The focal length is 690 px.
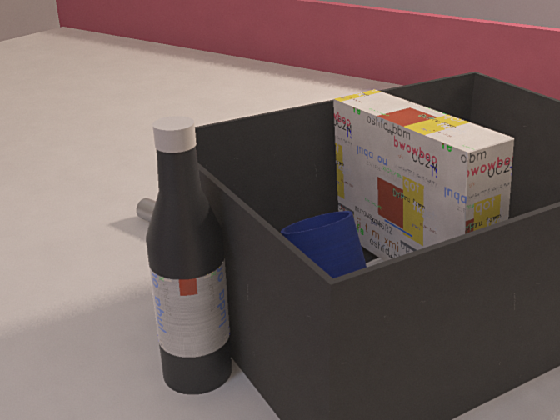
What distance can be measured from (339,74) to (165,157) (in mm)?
964

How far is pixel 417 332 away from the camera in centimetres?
48.5

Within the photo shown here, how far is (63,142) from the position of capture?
1.108 metres

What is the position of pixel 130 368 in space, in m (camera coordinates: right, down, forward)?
(-0.132, 0.141, 0.621)

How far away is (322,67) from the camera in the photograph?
1.438 m

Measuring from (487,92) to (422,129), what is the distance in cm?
24.0

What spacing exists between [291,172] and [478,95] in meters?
0.259

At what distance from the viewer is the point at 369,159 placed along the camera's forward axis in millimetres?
691

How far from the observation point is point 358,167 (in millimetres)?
713

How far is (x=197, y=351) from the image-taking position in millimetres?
568

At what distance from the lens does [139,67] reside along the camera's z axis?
149.0cm

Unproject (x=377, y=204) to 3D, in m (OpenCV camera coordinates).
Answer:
(0.099, -0.006, 0.700)

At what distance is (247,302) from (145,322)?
6.45 inches

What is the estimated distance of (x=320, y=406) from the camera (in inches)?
19.00

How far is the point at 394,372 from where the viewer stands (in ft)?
1.611

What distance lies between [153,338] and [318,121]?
0.918ft

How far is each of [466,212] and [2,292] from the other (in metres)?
0.479

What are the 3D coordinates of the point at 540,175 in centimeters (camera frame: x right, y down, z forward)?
(29.3, -3.9, 77.0)
